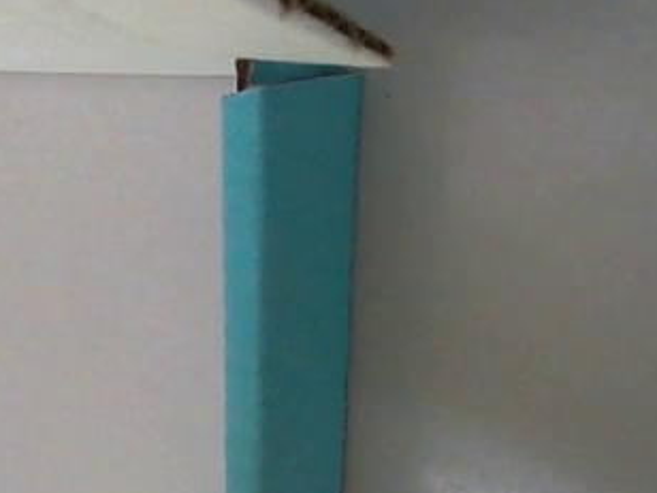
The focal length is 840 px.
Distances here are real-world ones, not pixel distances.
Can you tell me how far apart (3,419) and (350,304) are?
0.08m

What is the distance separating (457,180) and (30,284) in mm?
77

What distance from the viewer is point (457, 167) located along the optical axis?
4.08 inches

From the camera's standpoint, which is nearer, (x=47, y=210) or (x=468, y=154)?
(x=468, y=154)

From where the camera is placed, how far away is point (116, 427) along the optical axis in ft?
0.46

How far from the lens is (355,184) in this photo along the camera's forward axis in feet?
0.36

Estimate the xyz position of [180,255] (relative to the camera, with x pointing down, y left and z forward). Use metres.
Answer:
(0.001, 0.022, 0.125)

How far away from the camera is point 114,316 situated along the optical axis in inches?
5.26

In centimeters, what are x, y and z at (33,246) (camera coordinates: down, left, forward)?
(0.0, 5.0, 13.8)

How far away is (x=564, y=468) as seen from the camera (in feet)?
0.35

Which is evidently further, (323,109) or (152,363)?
(152,363)

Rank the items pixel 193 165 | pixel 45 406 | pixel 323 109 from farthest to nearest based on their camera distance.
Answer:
pixel 45 406, pixel 193 165, pixel 323 109

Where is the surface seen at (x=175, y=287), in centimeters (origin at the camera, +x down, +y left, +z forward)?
(0.6, 2.3, 12.6)

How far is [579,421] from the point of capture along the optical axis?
0.341ft

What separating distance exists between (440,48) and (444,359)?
1.50 inches

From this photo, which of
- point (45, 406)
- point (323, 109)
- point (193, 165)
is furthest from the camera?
point (45, 406)

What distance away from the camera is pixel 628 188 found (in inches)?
3.78

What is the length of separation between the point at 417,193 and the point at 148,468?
0.07 m

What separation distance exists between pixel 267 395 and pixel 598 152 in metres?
0.04

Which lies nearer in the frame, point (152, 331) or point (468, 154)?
point (468, 154)

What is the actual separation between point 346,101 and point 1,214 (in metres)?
0.07

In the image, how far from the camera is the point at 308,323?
0.10m

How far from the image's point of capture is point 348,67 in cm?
10.3
